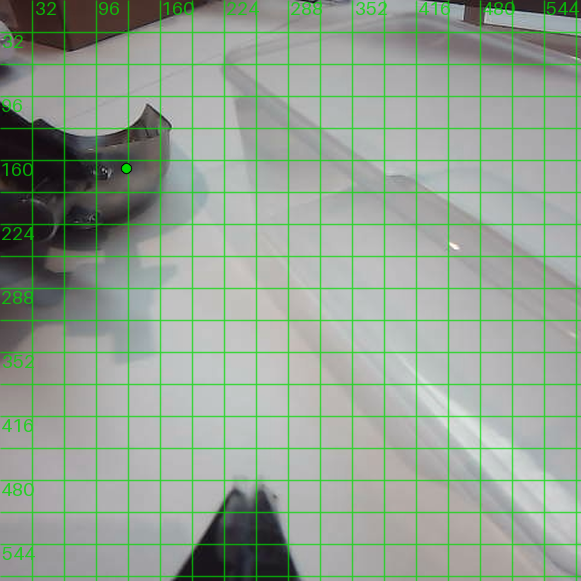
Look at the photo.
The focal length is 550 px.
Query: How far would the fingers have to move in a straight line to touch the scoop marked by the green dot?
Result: 0.272m
